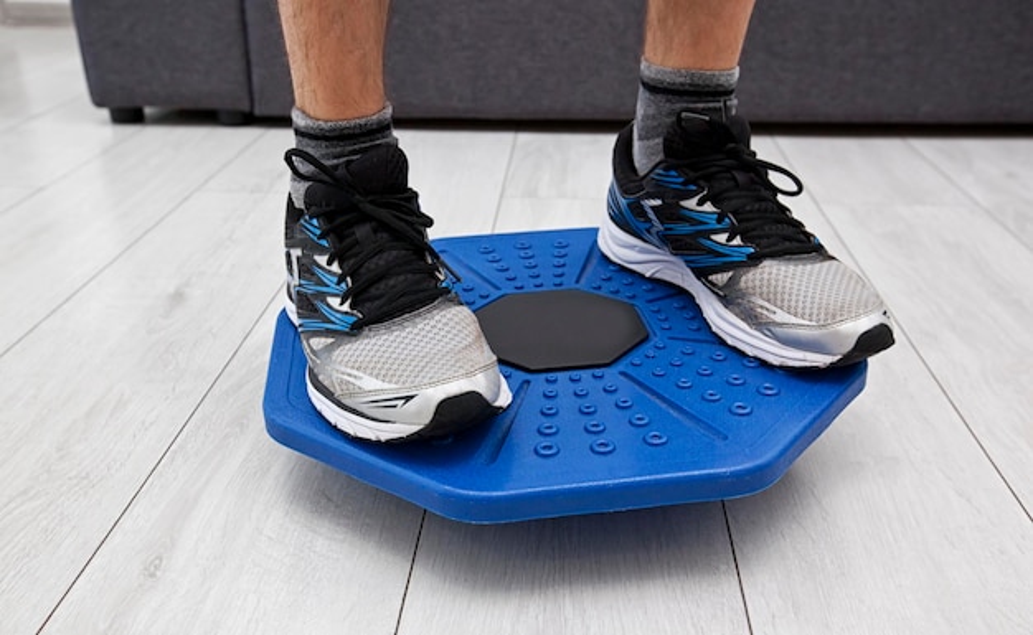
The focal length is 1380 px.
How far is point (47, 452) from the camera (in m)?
0.951
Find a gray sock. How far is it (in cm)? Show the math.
Location: (674, 101)
Edges: (636, 132), (736, 66)
Size in pixels = √((736 - 636)² + (132 - 66)²) = 120 px
Physical size ≈ 9.1 cm
Distance from the camera = focal length × physical size / size in pixels = 1380 × 9.1 / 120 = 104.7 cm
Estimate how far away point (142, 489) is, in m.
0.913
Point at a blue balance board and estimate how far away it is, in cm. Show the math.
Location: (581, 398)
Edges: (264, 398), (858, 393)
Size in pixels = √((858 - 264)² + (398 - 393)²) = 594 px
Physical size ≈ 38.1 cm
Distance from the camera = focal length × physical size / size in pixels = 1380 × 38.1 / 594 = 88.5 cm
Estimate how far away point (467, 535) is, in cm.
87.6
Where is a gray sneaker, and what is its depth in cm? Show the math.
Location: (382, 305)
Edges: (309, 154), (431, 434)
Size in pixels = √((431 - 309)² + (434 - 154)²) = 305 px
Physical size ≈ 19.8 cm
Distance from the camera = focal length × physical size / size in pixels = 1380 × 19.8 / 305 = 89.6 cm
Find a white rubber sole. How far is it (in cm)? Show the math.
Location: (710, 302)
Edges: (601, 236), (829, 365)
Size in pixels = √((829 - 601)² + (365 - 236)²) = 262 px
Physical size ≈ 19.5 cm
Distance from the camera = focal length × physical size / size in pixels = 1380 × 19.5 / 262 = 102.7 cm
